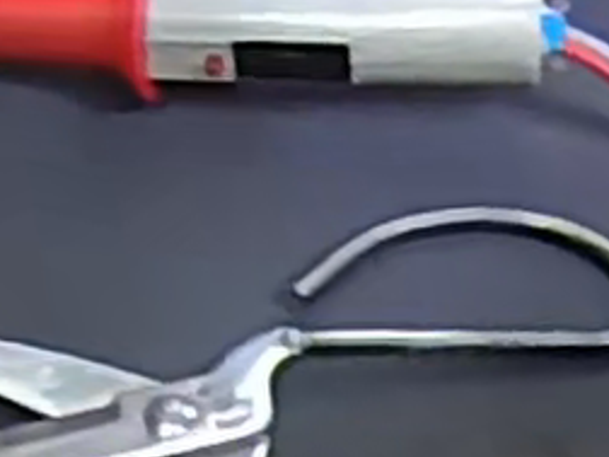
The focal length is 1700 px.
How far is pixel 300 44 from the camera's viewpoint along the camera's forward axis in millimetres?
448

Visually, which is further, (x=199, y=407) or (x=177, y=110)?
(x=177, y=110)

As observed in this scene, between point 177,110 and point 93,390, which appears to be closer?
point 93,390

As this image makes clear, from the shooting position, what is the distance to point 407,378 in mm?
416

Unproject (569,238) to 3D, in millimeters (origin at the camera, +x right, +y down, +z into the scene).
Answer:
(69, 3, 442)

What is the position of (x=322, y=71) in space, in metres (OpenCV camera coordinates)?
(0.005, -0.042, 0.455)

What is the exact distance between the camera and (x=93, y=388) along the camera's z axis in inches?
15.67

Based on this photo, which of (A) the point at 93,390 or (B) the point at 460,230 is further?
(B) the point at 460,230

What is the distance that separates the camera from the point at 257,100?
46.2 cm

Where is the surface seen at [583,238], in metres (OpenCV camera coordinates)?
(0.072, 0.003, 0.441)

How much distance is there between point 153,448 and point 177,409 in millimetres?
11

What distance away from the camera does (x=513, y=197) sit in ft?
1.472

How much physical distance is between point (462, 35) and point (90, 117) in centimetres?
10.5

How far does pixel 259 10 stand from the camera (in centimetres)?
45.6

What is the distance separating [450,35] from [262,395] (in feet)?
0.371

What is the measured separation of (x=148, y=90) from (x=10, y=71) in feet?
0.131

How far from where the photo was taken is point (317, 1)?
45.6 centimetres

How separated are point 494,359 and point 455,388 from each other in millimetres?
12

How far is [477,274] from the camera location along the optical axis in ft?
1.419

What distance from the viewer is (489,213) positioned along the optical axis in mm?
446

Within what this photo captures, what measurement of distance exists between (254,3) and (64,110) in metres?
0.061
